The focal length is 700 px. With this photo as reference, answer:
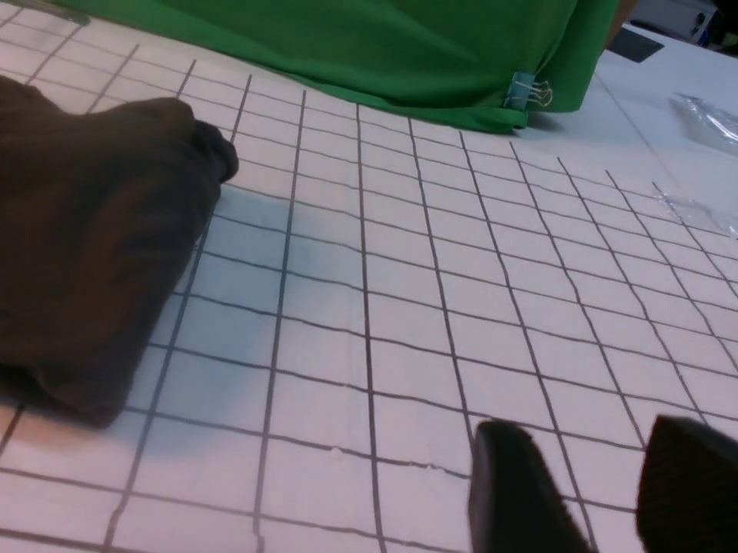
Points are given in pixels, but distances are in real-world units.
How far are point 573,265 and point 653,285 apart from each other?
0.058m

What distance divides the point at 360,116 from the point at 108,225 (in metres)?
0.338

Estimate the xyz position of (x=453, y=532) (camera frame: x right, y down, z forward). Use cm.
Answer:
(3.3, 9.9, 27.0)

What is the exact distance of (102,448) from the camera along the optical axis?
0.257m

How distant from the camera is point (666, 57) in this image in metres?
1.076

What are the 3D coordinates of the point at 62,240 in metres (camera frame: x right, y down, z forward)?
(-0.121, -0.014, 0.272)

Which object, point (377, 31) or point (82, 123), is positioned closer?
point (82, 123)

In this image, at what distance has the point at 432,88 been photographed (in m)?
0.623

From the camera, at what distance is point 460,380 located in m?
0.346

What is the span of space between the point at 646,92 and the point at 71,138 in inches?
30.37

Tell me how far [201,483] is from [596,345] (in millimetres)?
246

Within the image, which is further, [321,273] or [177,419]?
[321,273]

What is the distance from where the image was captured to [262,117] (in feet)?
1.738

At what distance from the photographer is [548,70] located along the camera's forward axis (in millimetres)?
636

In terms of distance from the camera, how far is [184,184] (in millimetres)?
307

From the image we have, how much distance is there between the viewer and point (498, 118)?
634mm

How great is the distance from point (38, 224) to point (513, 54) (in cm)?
45.7

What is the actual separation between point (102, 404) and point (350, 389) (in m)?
0.113

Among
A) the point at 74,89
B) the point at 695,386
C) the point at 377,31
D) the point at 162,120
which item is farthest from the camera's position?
the point at 377,31

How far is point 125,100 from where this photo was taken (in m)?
0.488

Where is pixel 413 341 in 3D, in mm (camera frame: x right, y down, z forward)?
(23, 33, 359)

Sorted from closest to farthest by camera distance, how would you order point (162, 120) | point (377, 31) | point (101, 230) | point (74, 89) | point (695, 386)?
1. point (101, 230)
2. point (162, 120)
3. point (695, 386)
4. point (74, 89)
5. point (377, 31)

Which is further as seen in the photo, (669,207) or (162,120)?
(669,207)
